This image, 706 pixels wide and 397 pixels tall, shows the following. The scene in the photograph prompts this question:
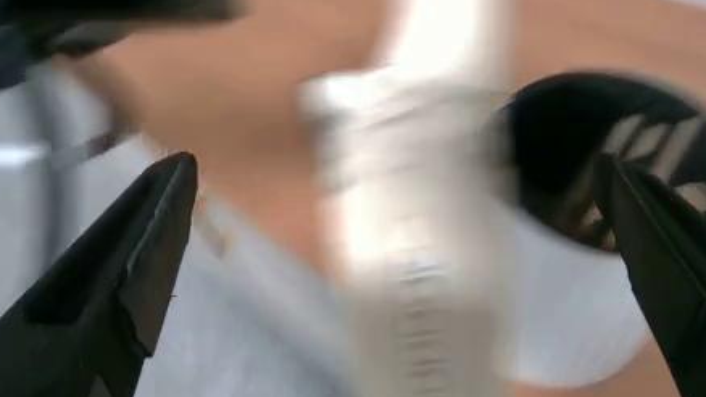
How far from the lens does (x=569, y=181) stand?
1.034 ft

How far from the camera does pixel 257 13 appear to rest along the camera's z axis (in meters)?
0.84

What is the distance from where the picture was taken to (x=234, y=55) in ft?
2.54

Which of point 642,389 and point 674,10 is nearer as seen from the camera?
point 642,389

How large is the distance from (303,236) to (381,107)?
0.42m

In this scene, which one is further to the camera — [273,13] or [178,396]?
[178,396]

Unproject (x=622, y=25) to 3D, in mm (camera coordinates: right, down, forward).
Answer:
(361, -232, 685)

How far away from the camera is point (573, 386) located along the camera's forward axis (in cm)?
41.7

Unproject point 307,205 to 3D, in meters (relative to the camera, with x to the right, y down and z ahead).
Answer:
(-0.049, 0.007, 0.576)

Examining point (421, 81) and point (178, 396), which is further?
point (178, 396)

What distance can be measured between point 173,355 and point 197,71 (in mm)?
868

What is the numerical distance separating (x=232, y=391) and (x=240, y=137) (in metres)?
0.83

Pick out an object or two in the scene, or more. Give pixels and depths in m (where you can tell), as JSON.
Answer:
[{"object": "blurred knife", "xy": [427, 292]}, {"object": "holder", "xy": [573, 326], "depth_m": 0.335}]

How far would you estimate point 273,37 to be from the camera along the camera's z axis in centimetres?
78.7

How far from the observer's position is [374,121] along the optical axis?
13.7 cm

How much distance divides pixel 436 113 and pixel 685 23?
2.312ft

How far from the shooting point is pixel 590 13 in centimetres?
71.3

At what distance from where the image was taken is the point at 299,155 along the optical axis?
62.5cm
